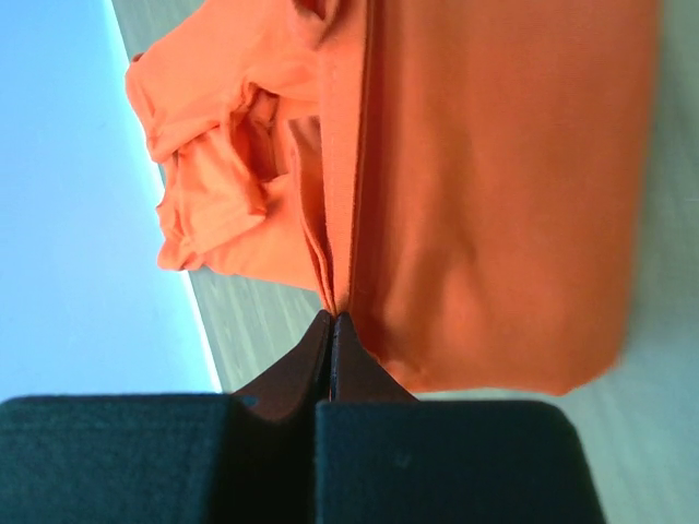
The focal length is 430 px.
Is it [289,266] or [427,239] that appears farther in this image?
[289,266]

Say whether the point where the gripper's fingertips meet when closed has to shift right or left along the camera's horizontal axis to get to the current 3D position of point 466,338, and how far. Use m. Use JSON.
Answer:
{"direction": "right", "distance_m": 0.051}

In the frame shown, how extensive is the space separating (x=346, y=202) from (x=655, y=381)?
0.467ft

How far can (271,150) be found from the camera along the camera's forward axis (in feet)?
1.037

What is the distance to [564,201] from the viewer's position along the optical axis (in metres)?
0.156

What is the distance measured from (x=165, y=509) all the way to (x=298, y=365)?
0.067m

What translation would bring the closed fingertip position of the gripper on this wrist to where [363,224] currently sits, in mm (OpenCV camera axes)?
(10, -34, 3)

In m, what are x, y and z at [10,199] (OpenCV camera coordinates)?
(-0.352, -0.070, 0.435)

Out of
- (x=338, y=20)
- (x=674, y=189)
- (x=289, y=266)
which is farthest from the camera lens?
(x=289, y=266)

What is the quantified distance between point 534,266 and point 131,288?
463 millimetres

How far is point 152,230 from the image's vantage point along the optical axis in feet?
1.690

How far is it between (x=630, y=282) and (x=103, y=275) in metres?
0.496

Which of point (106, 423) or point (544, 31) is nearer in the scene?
point (106, 423)

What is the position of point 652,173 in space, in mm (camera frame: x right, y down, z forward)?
(110, -35, 155)

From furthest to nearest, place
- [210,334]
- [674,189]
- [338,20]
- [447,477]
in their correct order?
1. [210,334]
2. [674,189]
3. [338,20]
4. [447,477]

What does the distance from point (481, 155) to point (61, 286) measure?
0.463 metres

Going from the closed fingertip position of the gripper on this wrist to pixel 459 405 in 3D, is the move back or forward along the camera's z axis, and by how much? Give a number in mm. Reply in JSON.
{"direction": "back", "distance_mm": 116}

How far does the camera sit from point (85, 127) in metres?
0.493

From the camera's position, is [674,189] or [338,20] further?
[674,189]

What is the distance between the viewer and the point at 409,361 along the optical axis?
0.551 ft

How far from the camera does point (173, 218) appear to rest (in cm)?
45.6

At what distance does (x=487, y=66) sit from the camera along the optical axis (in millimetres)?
151

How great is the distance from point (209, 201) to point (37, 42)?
323mm

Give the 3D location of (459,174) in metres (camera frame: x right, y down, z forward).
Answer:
(0.040, -0.035, 0.159)

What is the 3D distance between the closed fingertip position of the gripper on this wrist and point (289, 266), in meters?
0.193

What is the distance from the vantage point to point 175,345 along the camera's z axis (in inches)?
20.03

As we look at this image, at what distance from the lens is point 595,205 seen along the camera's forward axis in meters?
0.154
